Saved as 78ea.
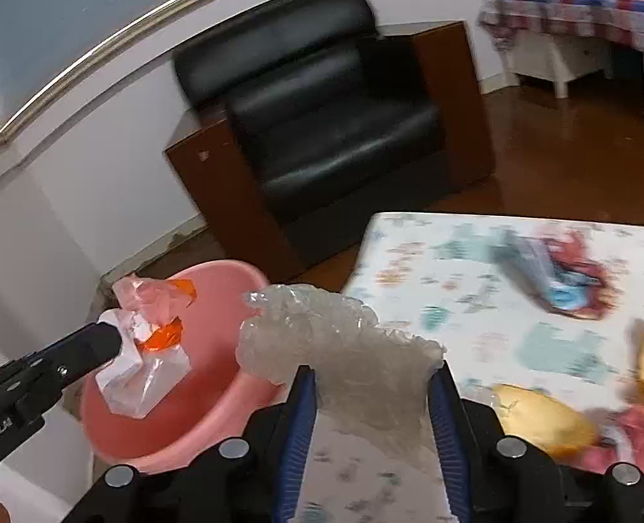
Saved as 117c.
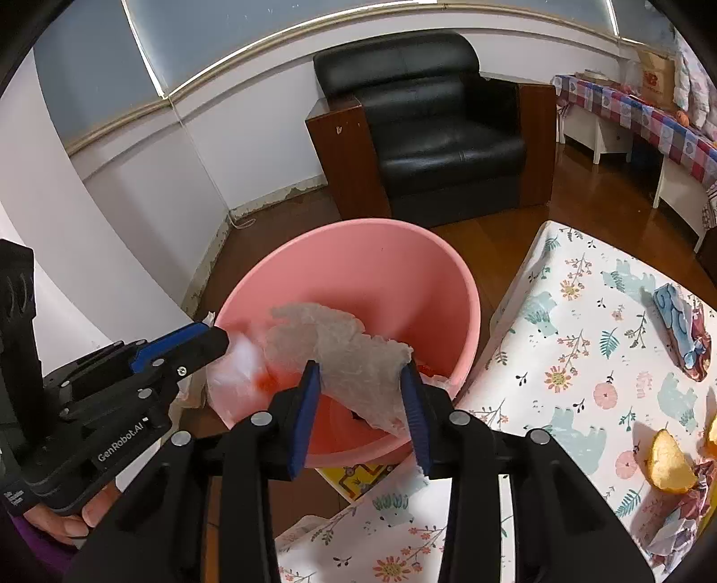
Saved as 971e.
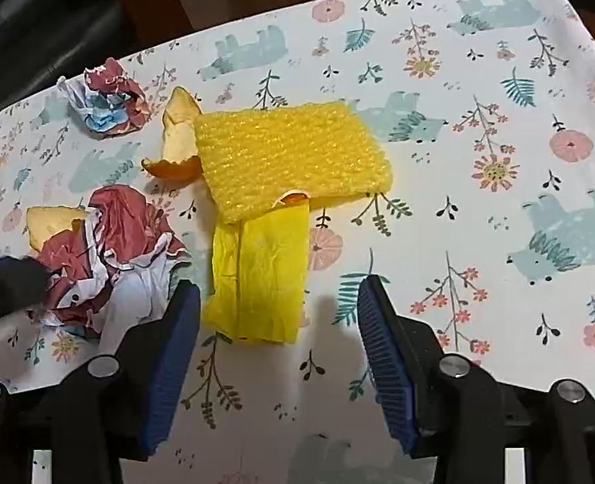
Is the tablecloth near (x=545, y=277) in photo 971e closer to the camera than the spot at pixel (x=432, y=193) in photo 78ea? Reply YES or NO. YES
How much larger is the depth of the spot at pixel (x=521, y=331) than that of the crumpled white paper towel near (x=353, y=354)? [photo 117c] ~5.4 cm
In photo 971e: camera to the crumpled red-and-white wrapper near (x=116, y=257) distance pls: ~16.7 cm
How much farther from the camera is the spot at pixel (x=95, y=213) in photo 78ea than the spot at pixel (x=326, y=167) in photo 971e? 147.5 cm
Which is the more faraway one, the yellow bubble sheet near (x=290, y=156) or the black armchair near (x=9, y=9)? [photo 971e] the black armchair
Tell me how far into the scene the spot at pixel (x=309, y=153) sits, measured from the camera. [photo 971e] ~17.2 cm
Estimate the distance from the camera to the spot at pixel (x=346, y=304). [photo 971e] ~15.9 cm
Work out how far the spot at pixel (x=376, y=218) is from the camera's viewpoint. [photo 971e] ~17.4 cm
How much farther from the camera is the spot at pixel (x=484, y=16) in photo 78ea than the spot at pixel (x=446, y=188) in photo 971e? 142.8 cm
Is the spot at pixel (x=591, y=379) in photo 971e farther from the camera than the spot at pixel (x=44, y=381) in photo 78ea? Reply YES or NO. NO
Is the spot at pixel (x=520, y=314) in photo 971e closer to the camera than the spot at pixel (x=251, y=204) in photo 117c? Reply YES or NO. YES
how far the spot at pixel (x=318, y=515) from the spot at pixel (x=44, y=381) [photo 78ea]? ~16.8 cm
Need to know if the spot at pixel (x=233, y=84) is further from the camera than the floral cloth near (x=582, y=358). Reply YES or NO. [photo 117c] YES
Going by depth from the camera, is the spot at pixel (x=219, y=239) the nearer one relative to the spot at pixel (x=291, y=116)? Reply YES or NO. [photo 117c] NO
